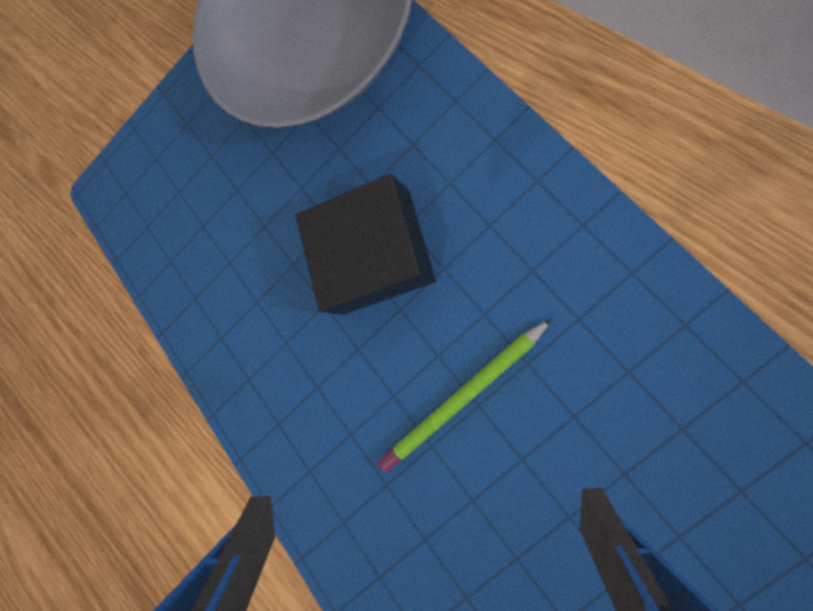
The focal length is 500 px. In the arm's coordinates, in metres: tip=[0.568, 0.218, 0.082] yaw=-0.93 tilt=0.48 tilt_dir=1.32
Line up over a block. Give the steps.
Block: at (364, 247)
Going straight down, the gripper lands at: (505, 436)
Gap right in the image ≈ -0.070 m
Gap up in the image ≈ 0.107 m
Image right, in the arm's axes = (cos(yaw), sin(yaw)) = (cos(-0.93), sin(-0.93)) = (0.598, -0.802)
Image up, in the arm's axes = (-sin(yaw), cos(yaw)) = (0.802, 0.598)
Move = gap right × image right + gap up × image up = -0.070 × (0.598, -0.802) + 0.107 × (0.802, 0.598) = (0.044, 0.120) m
Target = tip + move = (0.568, 0.218) + (0.044, 0.120) = (0.612, 0.338) m
Length of the move = √(0.044² + 0.120²) = 0.128 m
Lined up to begin with (within 0.02 m)? 0.128 ≥ 0.02, so no
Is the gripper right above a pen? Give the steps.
Pen: at (462, 397)
Going straight down, the gripper lands at: (505, 436)
Gap right in the image ≈ -0.022 m
Gap up in the image ≈ 0.021 m
Image right, in the arm's axes = (cos(yaw), sin(yaw)) = (cos(-0.93), sin(-0.93)) = (0.598, -0.802)
Image up, in the arm's axes = (-sin(yaw), cos(yaw)) = (0.802, 0.598)
Move = gap right × image right + gap up × image up = -0.022 × (0.598, -0.802) + 0.021 × (0.802, 0.598) = (0.004, 0.030) m
Target = tip + move = (0.568, 0.218) + (0.004, 0.030) = (0.572, 0.248) m
Length of the move = √(0.004² + 0.030²) = 0.030 m
Lined up (within 0.02 m)? 0.030 ≥ 0.02, so no
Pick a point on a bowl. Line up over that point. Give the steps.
Bowl: at (301, 16)
Going straight down, the gripper lands at: (505, 436)
Gap right in the image ≈ -0.128 m
Gap up in the image ≈ 0.281 m
Image right, in the arm's axes = (cos(yaw), sin(yaw)) = (cos(-0.93), sin(-0.93)) = (0.598, -0.802)
Image up, in the arm's axes = (-sin(yaw), cos(yaw)) = (0.802, 0.598)
Move = gap right × image right + gap up × image up = -0.128 × (0.598, -0.802) + 0.281 × (0.802, 0.598) = (0.149, 0.271) m
Target = tip + move = (0.568, 0.218) + (0.149, 0.271) = (0.717, 0.489) m
Length of the move = √(0.149² + 0.271²) = 0.309 m
Lined up to begin with (within 0.02 m)? 0.309 ≥ 0.02, so no
